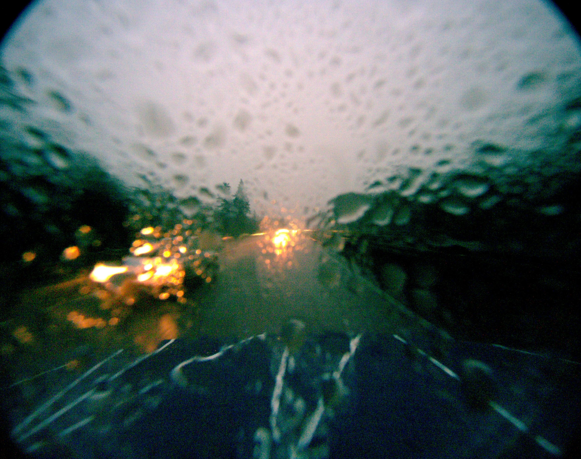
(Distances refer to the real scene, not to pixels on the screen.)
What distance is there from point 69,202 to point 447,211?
63942mm

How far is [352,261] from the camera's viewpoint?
10070mm

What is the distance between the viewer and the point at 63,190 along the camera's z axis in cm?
2880

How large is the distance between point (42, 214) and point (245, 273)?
98.4 feet

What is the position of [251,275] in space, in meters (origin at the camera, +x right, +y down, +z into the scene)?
(-1.49, 1.59, 7.52)

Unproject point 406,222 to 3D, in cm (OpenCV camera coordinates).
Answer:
(3137, -256, 5593)

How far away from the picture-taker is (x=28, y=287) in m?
7.06

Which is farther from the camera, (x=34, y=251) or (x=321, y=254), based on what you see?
(x=34, y=251)

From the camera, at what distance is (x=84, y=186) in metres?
30.1

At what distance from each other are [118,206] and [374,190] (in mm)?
67408

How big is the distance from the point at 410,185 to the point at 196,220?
5735cm

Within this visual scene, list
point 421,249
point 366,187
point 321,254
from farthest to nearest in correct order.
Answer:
point 366,187 > point 321,254 > point 421,249

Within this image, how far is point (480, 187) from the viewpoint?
39.3 metres

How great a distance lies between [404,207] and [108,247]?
196 feet

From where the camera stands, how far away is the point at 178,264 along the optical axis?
532 cm

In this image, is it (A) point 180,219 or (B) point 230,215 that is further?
(B) point 230,215

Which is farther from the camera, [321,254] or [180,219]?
[180,219]

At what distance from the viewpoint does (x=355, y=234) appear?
13145mm

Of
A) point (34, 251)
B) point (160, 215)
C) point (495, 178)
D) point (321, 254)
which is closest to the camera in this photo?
point (321, 254)

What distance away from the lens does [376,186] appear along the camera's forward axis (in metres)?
70.6

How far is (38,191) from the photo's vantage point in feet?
73.5

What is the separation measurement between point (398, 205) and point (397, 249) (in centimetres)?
5750

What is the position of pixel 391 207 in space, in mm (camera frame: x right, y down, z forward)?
(28960, -7062, 58950)
